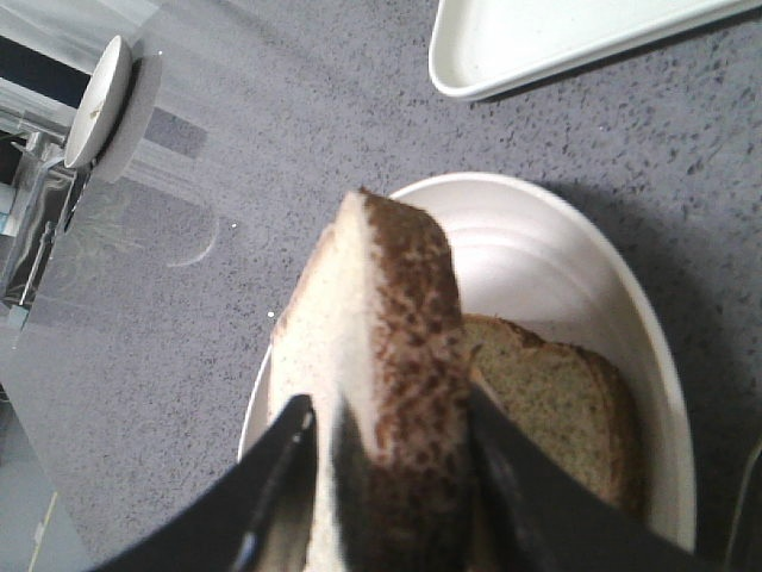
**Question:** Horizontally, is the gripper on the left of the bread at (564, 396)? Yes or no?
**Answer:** yes

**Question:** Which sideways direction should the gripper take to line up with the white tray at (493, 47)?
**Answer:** right

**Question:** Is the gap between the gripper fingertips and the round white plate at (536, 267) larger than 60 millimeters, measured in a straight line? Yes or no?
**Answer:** yes

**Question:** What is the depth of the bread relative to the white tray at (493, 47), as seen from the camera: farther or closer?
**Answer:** closer

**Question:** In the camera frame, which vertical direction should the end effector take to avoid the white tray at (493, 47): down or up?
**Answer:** down

